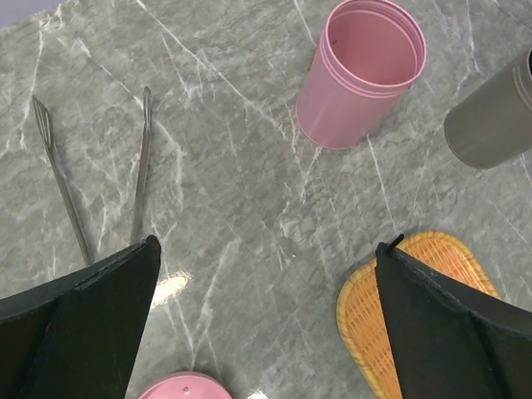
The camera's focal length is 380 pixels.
Please check if the pink cup @ (370, 57)'s width goes beyond 4 cm. Yes or no?
yes
Not the pixel distance, the real one: how far is the square woven orange-yellow tray @ (440, 250) from the pink cup @ (370, 57), in centimetres? Round it. Number only.
25
Estimate the camera's range to the pink cup @ (370, 57). In centimetres, please. Round it. Number only.
45
Guess the length of the pink cup @ (370, 57). In centimetres, please. Round it. Number only.
18
